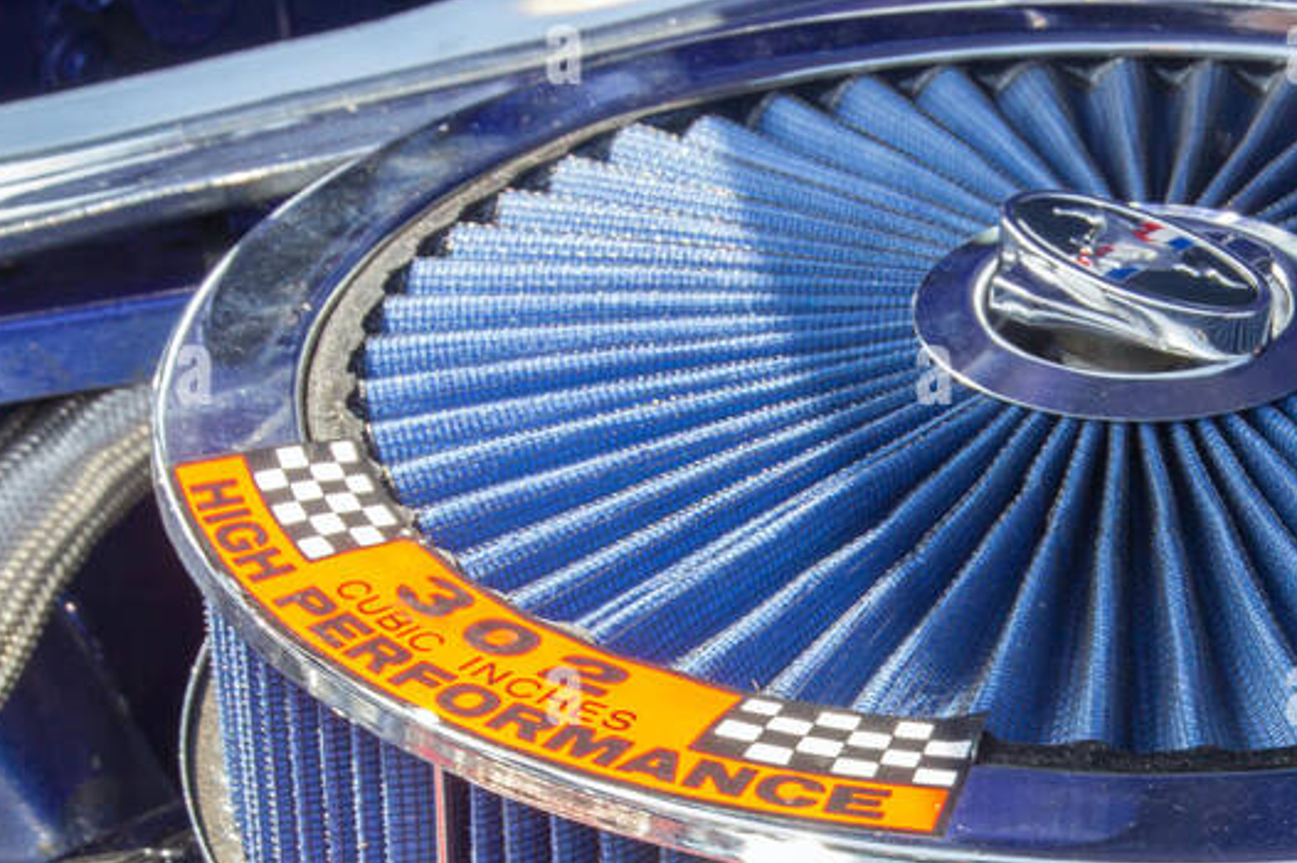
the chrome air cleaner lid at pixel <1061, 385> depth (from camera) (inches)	37.3
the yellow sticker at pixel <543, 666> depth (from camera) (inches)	35.4
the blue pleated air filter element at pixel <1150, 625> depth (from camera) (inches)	36.1
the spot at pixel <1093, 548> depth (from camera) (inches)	36.8
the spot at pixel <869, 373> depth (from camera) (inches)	38.2
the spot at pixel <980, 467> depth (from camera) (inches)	37.2
